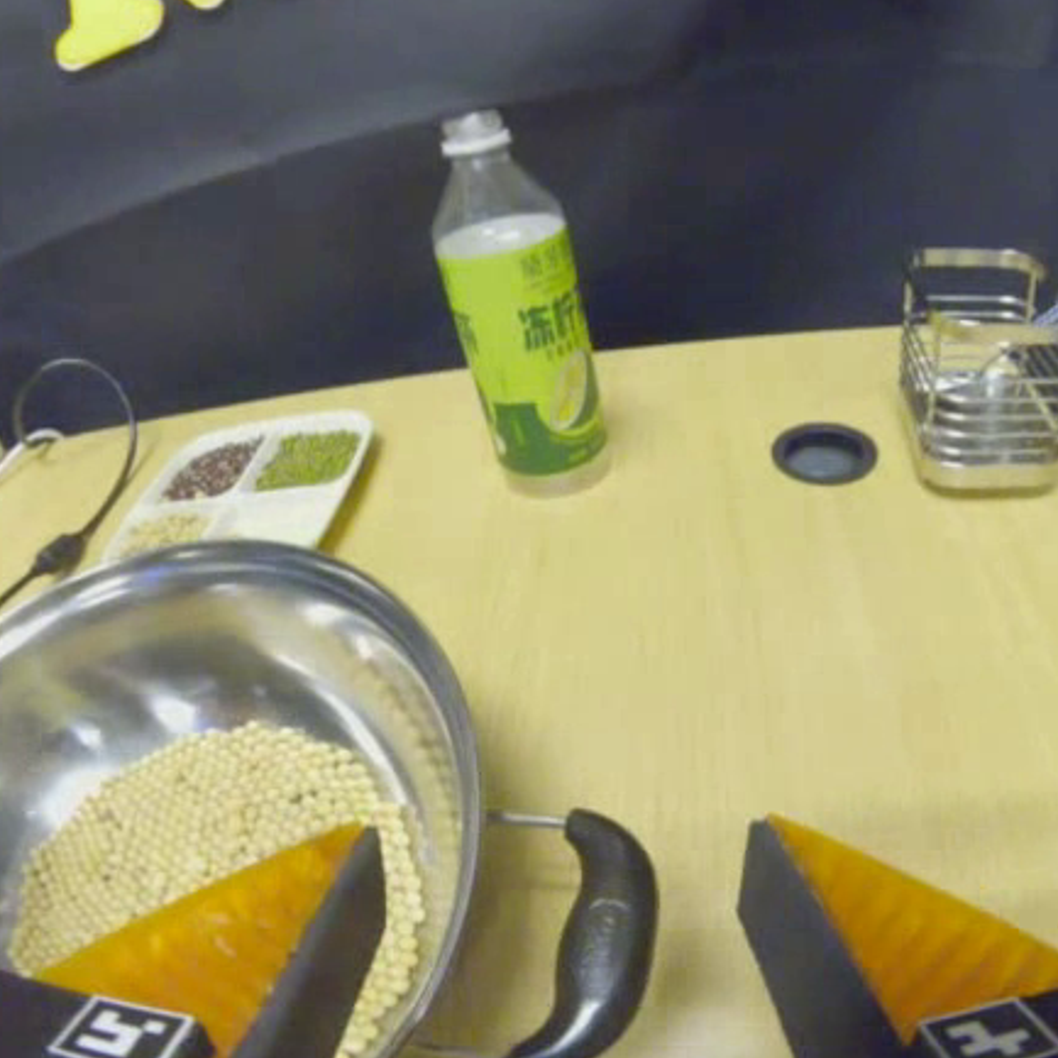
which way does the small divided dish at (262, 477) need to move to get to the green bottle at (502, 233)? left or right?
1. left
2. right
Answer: 2. right
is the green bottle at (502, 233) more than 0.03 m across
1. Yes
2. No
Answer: 1. Yes
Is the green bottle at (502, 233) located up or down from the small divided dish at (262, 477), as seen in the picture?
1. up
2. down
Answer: 1. up
